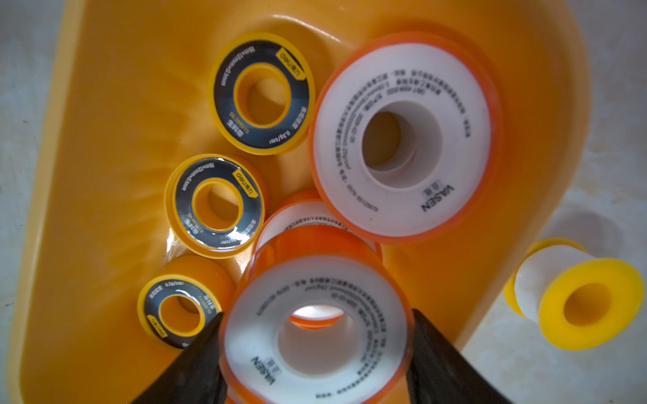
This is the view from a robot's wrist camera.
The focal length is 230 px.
**Camera distance of the storage box at [105, 140] in cm? No need to be exact. Leave out the unit.**
9

**What distance separates the point at [555, 197] from the storage box at [105, 140] in cm? No need to be exact. Leave out the unit.**
17

**From the camera, how far is the point at [333, 177] in cm? No need to be exact. Leave out the unit.**
9

**what depth is the point at [327, 279] at
Report lengths in cm. No need to be exact. Leave out the unit.**
8

**Need depth of the point at [442, 121] from the camera. Report lengths in cm. No need to be exact. Leave out the unit.**
9

**Camera-to-point at [124, 76] range in cm? No need to be exact. Leave out the unit.**
9

**What is the Euclidean distance between the point at [333, 177] and the point at [327, 279] in cm? No need to be exact. Leave out the unit.**
4

**distance camera the point at [511, 271]
Report lengths in cm. No need to be exact. Leave out the unit.**
8

